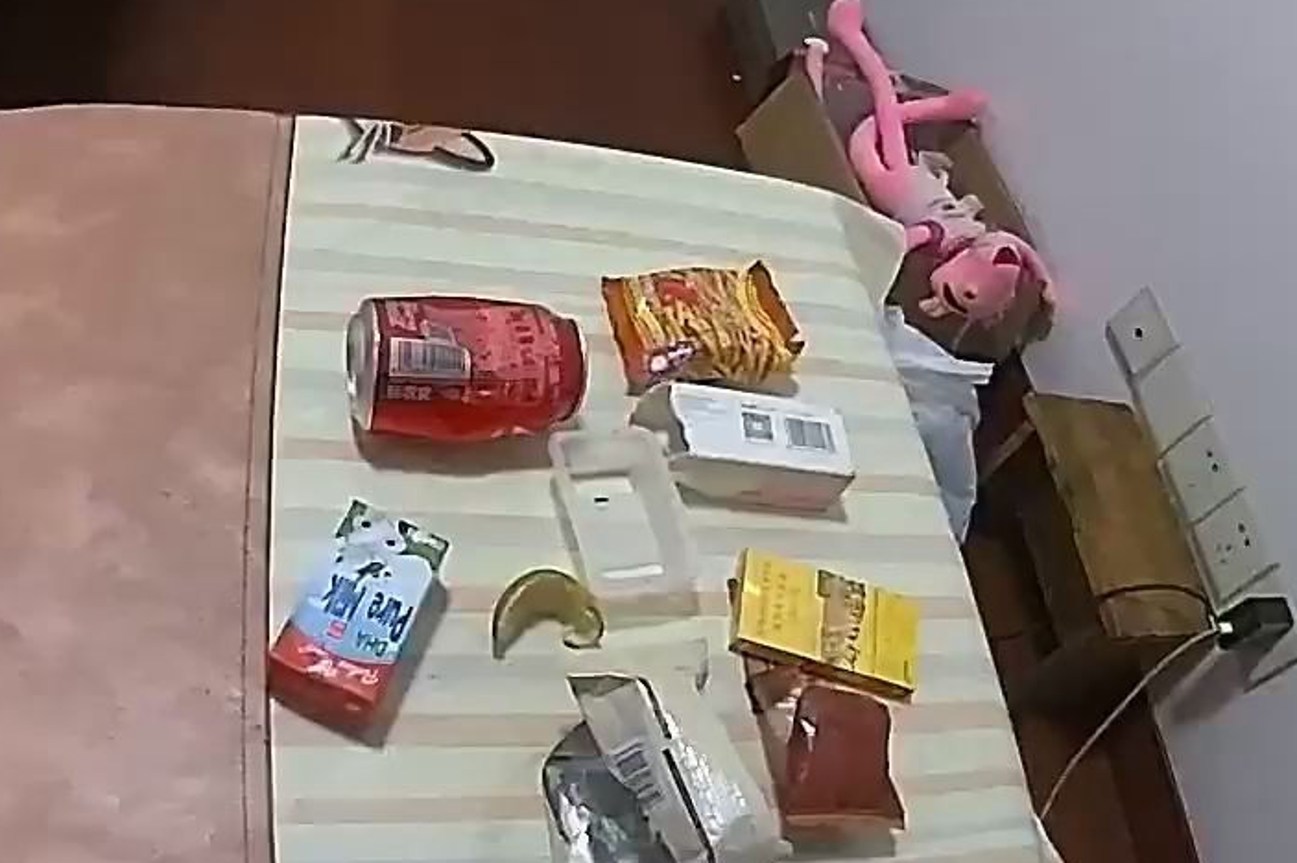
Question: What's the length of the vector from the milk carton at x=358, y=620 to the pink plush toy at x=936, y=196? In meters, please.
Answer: About 1.01 m.

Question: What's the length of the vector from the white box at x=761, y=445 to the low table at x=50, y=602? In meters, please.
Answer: About 0.36 m.

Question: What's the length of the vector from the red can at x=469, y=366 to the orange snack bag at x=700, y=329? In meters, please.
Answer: About 0.16 m.

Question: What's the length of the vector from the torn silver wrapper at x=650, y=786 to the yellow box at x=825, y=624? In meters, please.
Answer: About 0.16 m.

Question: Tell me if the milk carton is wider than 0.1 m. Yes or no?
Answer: No.

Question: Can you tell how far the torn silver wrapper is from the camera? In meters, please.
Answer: About 0.45 m.

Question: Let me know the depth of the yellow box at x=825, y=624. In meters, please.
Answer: About 0.57 m.

